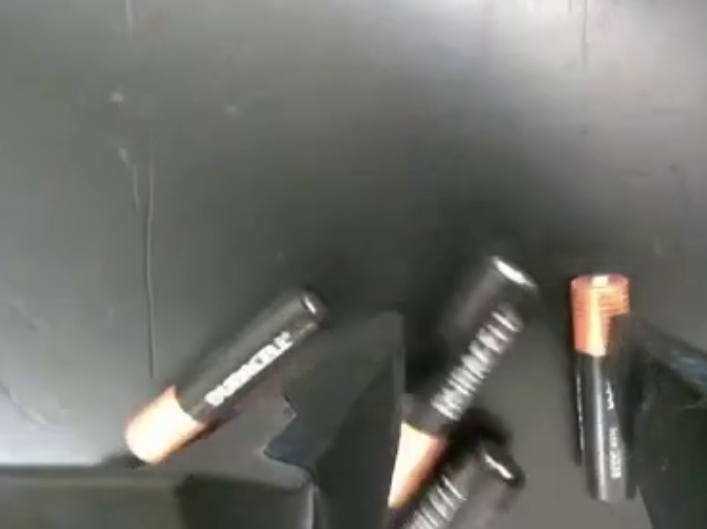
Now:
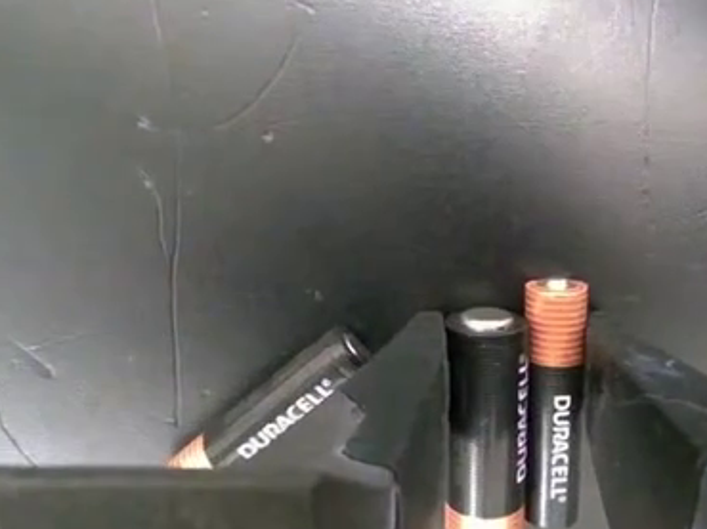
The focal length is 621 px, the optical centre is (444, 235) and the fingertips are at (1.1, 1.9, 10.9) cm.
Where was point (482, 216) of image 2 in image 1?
[437, 182]
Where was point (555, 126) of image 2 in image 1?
[501, 101]
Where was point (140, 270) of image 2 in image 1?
[118, 235]
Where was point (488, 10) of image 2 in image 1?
out of view
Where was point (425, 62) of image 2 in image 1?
[378, 39]
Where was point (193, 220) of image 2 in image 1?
[165, 187]
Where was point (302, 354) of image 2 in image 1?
[262, 312]
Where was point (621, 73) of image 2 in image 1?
[561, 51]
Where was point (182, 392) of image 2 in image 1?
[156, 343]
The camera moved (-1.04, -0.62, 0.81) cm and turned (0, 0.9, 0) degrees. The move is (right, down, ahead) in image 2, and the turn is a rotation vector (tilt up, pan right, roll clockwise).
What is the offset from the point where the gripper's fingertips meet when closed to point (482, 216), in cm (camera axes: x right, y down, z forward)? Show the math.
Match in image 1: (437, 182)
Lens distortion: small
Corrected for the turn = (437, 182) rotated by (0, -0.9, 0) degrees = (427, 182)
Disparity in x = 427 - 482 = -55 px
Pixels from centre = 427 - 444 = -17 px
Depth = (focal length * move right - pixels from centre * move ahead) / disparity = (621 * (-1.04) - (-17) * 0.81) / (-55) = (-645.84 - (-13.77)) / (-55) = -632.07 / (-55) = 11.5 cm
Right of the camera = (x - centre x) * depth / focal length = (482 - 444) * 11.5 / 621 = 0.7 cm
Down from the camera = (y - centre y) * depth / focal length = (216 - 235) * 11.5 / 621 = -0.4 cm
From the fingertips = (right, down, depth) - fingertips = (0.7, -0.4, 11.5) - (1.1, 1.9, 10.9) = (-0.4, -2.3, 0.6) cm
Is that point where the fingertips would close? no
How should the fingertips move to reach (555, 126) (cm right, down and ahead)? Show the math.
Match in image 1: (501, 101)
Lens distortion: small
Corrected for the turn = (501, 101) rotated by (0, -0.9, 0) degrees = (491, 101)
Disparity in x = 491 - 555 = -64 px
Pixels from centre = 491 - 444 = 47 px
Depth = (focal length * move right - pixels from centre * move ahead) / disparity = (621 * (-1.04) - 47 * 0.81) / (-64) = (-645.84 - 38.07) / (-64) = -683.91 / (-64) = 10.7 cm
Right of the camera = (x - centre x) * depth / focal length = (555 - 444) * 10.7 / 621 = 1.9 cm
Down from the camera = (y - centre y) * depth / focal length = (126 - 235) * 10.7 / 621 = -1.9 cm
From the fingertips = (right, down, depth) - fingertips = (1.9, -1.9, 10.7) - (1.1, 1.9, 10.9) = (0.8, -3.8, -0.2) cm
Is that point where the fingertips would close? no
